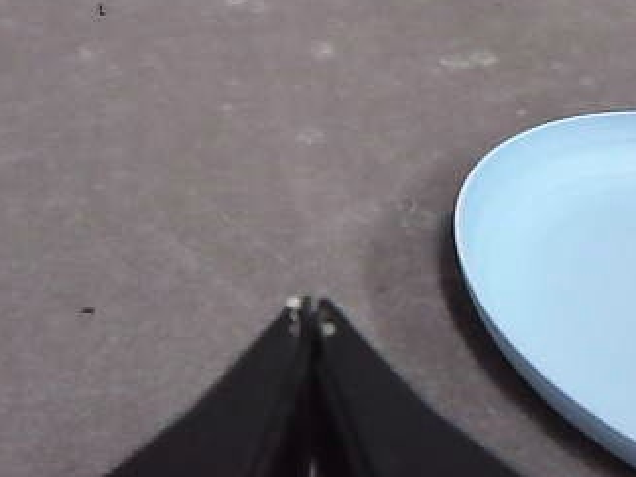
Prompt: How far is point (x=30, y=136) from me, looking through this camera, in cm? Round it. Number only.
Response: 38

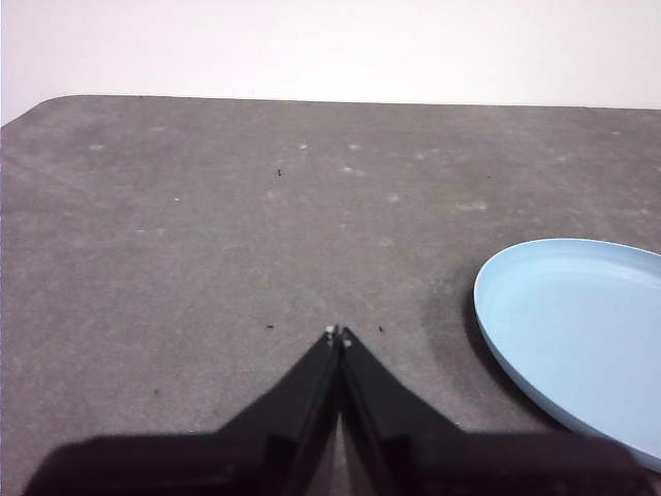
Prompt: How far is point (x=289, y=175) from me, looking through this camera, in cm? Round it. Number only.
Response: 50

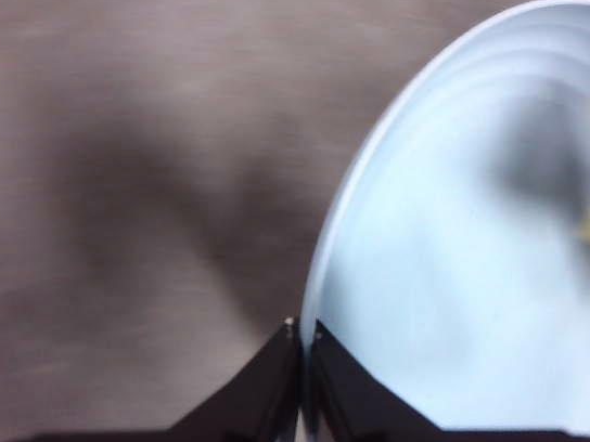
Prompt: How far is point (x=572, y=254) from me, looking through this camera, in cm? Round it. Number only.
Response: 18

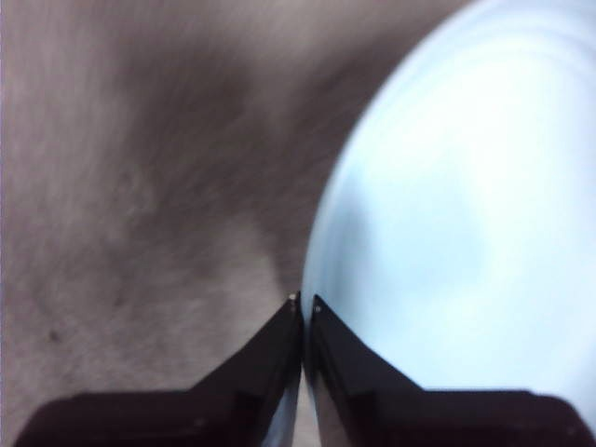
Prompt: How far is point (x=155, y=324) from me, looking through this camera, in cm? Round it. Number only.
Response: 18

